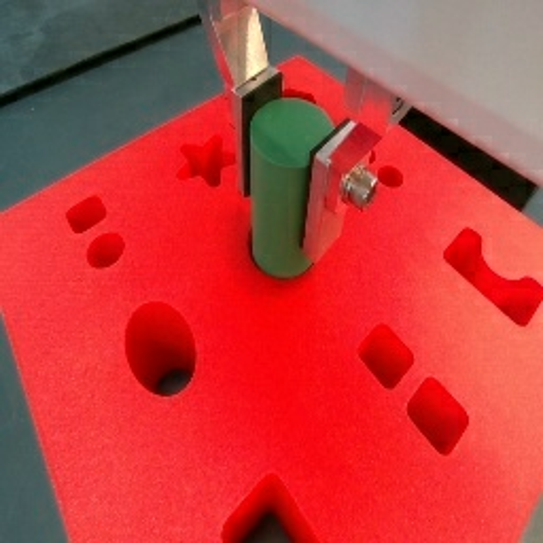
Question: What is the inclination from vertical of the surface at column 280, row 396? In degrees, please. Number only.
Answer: 89

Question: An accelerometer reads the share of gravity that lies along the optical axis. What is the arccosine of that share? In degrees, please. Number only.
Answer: 39

